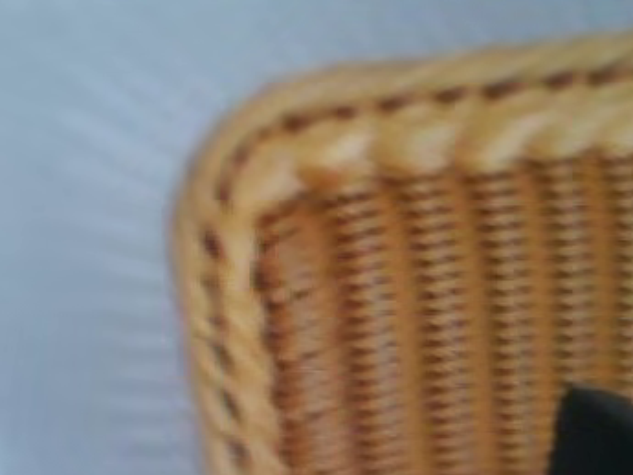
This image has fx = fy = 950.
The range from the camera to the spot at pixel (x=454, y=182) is 29 cm.
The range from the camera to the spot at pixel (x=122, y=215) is 28 cm.
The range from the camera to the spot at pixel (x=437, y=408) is 30 cm.
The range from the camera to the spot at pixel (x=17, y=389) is 28 cm.
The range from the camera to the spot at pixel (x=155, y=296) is 28 cm.
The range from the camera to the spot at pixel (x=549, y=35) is 30 cm.
